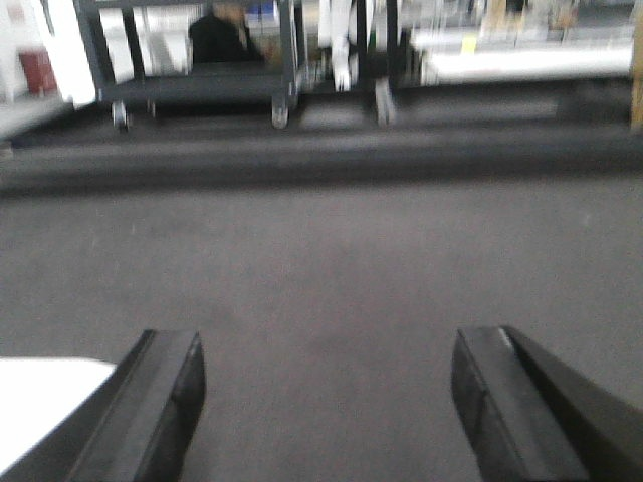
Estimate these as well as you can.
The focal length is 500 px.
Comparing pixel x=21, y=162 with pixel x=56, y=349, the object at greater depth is pixel x=21, y=162.
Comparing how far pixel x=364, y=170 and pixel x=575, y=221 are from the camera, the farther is pixel x=364, y=170.
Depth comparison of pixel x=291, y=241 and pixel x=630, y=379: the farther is pixel x=291, y=241.
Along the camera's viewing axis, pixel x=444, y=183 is 36.1 in out.
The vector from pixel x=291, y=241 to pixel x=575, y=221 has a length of 16.6 in.
